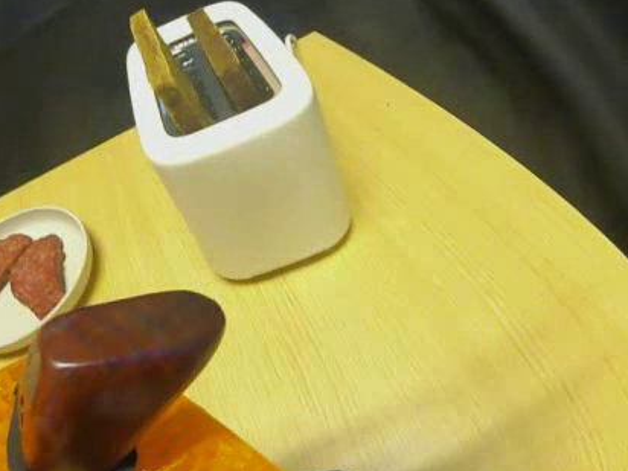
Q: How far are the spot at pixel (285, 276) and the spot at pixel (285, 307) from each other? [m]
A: 0.03 metres.
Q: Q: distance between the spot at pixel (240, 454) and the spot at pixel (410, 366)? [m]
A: 0.26 metres.
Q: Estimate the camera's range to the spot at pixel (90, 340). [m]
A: 0.07 metres.
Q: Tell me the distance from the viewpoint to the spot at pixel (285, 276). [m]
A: 0.42 metres.
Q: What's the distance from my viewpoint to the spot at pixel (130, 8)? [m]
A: 0.60 metres.
